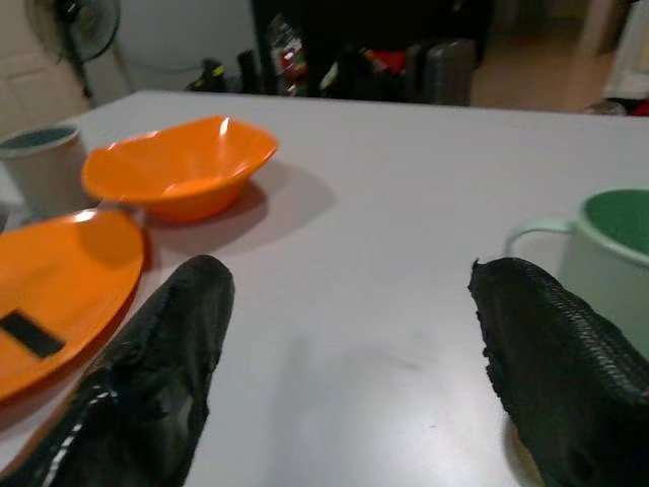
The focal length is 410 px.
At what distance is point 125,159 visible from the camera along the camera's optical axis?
0.437 m

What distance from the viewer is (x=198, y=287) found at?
0.083 metres

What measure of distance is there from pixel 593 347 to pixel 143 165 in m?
0.460

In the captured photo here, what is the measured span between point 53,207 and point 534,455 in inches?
18.33

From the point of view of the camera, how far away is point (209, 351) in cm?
8.3

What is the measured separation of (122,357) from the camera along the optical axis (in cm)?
6.1

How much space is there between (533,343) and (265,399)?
0.617 feet

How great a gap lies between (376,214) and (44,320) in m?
0.279

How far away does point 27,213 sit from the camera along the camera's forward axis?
1.436 ft

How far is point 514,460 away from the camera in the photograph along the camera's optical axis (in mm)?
193

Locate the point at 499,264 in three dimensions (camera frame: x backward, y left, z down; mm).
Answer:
(-91, -39, 6)

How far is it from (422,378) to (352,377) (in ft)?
0.130

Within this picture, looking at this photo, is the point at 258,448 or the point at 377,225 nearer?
the point at 258,448

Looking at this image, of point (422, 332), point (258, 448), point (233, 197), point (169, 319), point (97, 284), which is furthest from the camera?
point (233, 197)

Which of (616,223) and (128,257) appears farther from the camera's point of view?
(128,257)

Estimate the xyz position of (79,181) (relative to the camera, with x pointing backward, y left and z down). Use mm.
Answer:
(-425, 252, -60)

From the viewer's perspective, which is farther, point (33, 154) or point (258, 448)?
point (33, 154)

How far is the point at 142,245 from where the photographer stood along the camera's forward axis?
1.147ft

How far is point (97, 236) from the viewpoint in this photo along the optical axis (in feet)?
1.238

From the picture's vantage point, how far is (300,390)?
0.774 ft

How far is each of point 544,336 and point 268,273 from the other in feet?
0.883

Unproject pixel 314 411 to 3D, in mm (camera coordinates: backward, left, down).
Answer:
(-224, 5, 94)

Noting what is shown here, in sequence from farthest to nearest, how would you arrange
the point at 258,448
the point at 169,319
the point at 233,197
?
the point at 233,197
the point at 258,448
the point at 169,319
